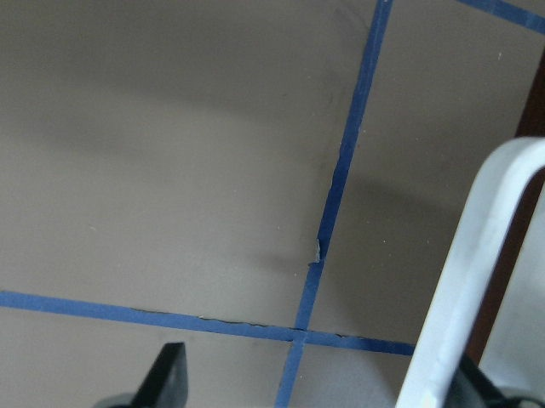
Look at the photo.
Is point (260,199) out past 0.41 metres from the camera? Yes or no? no
